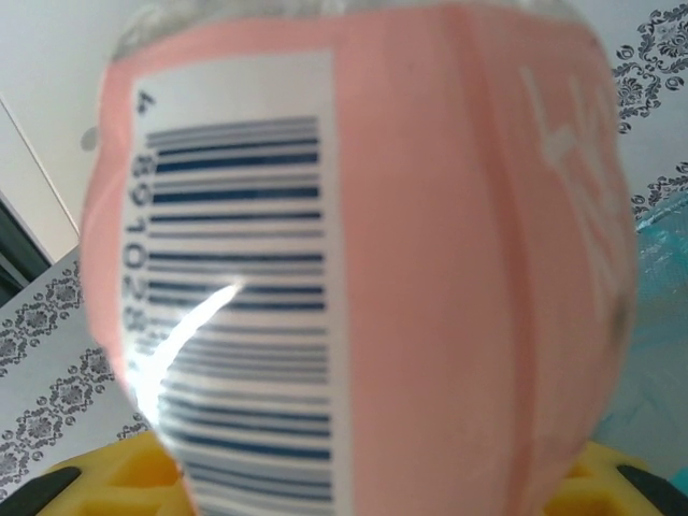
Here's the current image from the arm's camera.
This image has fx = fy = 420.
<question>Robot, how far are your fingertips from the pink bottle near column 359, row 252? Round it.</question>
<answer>About 5 cm straight-line.</answer>
